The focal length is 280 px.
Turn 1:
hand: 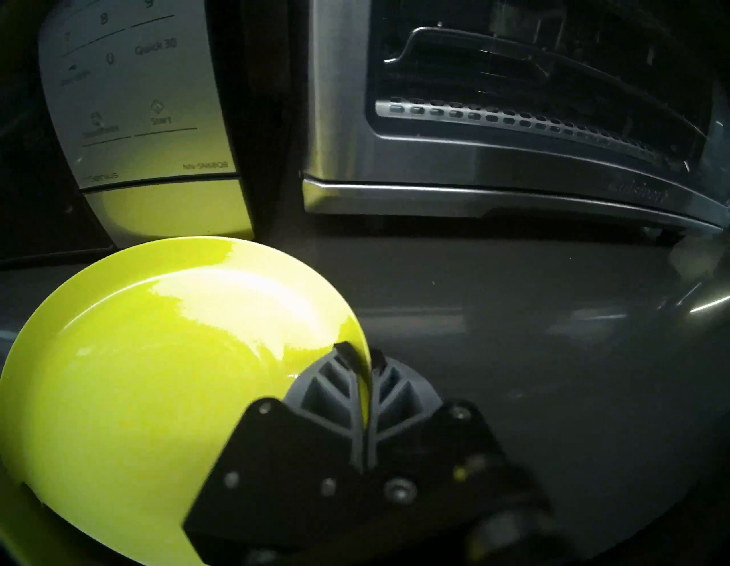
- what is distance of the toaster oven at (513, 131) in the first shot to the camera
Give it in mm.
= 125
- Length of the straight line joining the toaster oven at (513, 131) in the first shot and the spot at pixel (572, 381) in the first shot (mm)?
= 133
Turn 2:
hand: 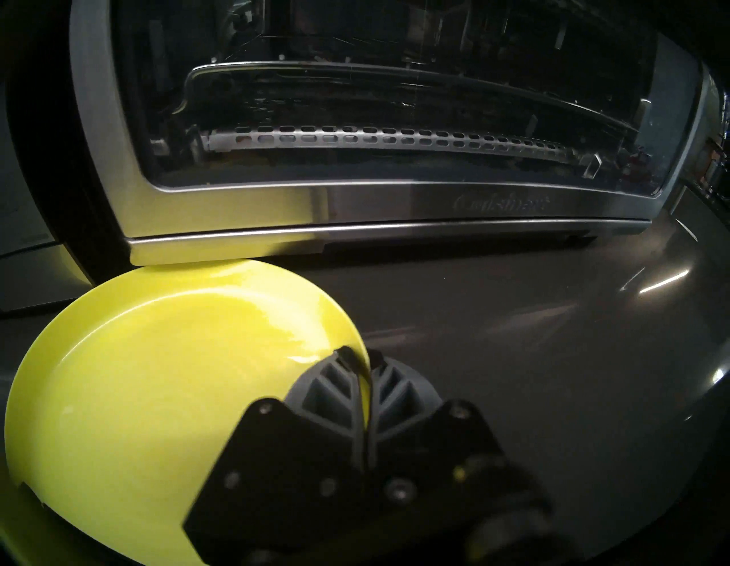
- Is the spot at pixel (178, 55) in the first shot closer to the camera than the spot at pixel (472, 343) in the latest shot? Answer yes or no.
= yes
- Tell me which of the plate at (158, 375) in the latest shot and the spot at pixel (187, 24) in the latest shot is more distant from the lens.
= plate at (158, 375) in the latest shot
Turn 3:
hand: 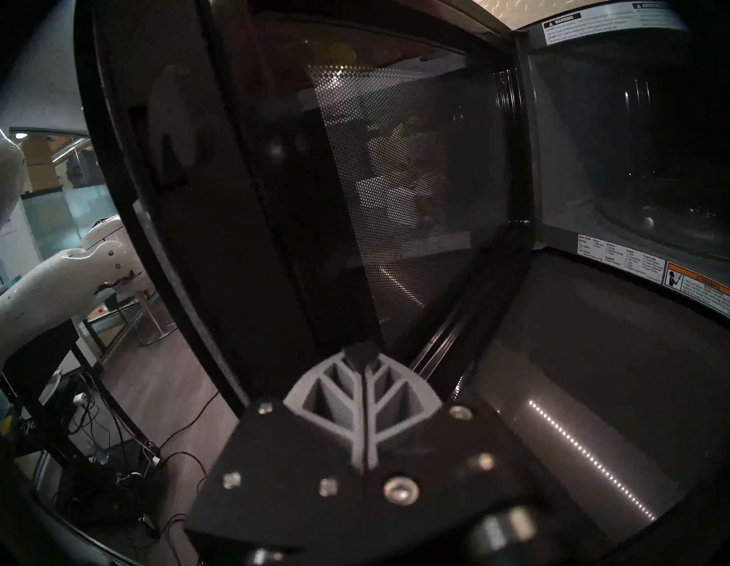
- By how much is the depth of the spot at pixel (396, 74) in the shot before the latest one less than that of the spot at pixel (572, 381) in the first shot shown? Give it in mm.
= 20
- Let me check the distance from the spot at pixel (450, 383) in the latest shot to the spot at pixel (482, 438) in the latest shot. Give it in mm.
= 175
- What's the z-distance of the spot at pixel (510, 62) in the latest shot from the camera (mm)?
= 288
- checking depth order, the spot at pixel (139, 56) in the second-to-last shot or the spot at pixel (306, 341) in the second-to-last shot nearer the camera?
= spot at pixel (139, 56) in the second-to-last shot
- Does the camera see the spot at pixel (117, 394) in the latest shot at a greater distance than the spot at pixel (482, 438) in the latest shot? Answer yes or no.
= yes
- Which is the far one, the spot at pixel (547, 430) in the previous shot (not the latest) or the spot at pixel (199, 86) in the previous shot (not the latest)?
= spot at pixel (547, 430) in the previous shot (not the latest)
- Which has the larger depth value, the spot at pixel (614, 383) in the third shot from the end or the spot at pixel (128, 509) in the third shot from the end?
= spot at pixel (614, 383) in the third shot from the end
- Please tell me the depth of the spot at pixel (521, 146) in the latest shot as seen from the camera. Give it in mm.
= 330
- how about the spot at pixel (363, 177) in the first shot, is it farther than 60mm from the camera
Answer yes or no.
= yes
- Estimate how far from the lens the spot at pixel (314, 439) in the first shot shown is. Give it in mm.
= 65
